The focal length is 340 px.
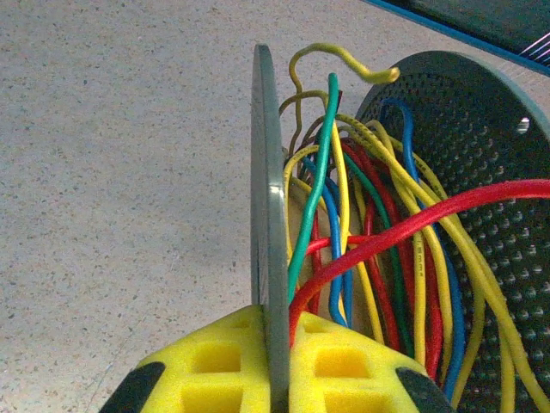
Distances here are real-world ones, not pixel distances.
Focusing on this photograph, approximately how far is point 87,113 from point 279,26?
0.258 meters

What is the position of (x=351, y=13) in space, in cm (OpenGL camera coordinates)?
(11.0, 27.7, -47.8)

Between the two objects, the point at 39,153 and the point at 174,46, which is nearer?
the point at 39,153

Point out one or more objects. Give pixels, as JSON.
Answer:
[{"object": "cables", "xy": [375, 274]}, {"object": "thin flange", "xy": [268, 215]}]

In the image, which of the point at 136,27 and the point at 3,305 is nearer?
the point at 3,305

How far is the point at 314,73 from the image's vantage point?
0.427m

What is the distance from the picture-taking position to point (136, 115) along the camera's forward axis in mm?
338

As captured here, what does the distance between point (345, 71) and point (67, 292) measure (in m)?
0.404

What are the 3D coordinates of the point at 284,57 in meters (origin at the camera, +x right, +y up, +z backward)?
(0.011, 0.186, -0.418)

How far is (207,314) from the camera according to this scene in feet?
1.029

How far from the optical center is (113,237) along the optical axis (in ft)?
0.995

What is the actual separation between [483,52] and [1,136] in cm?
68.0

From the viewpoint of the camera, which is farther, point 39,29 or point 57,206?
point 39,29

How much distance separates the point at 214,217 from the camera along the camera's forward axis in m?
0.339

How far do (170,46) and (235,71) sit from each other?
0.248 ft

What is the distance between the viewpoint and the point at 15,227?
281mm

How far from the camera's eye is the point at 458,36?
0.552 m

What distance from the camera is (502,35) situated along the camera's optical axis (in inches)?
22.43
